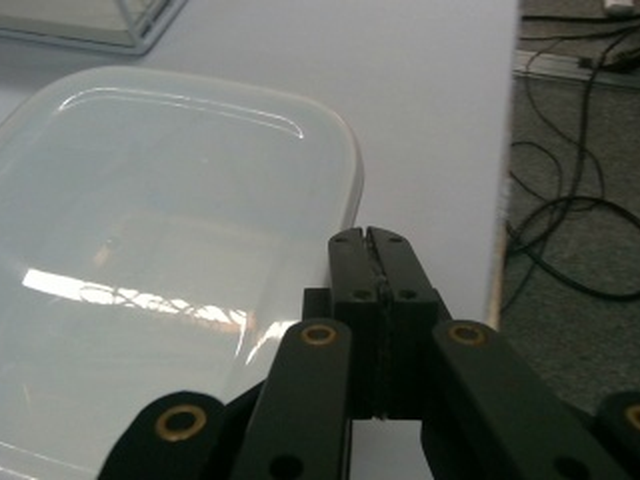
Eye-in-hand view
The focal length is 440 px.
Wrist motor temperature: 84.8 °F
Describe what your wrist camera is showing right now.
A black two-fingered gripper reaches in from the bottom of the view over a pale table. To its left is a translucent plastic item with rounded corners and bright reflections, and part of another clear-sided object shows at the top left. On the right, past the table edge, dark cables lie on a grey carpet.
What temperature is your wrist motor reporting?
84.8 °F
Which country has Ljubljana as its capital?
Slovenia
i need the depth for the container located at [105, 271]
184 millimeters
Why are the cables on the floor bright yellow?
They aren't yellow; the cables on the floor are dark.
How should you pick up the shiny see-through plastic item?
Grip its rim gently, without squeezing hard.
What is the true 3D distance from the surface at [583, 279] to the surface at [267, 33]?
712 millimeters
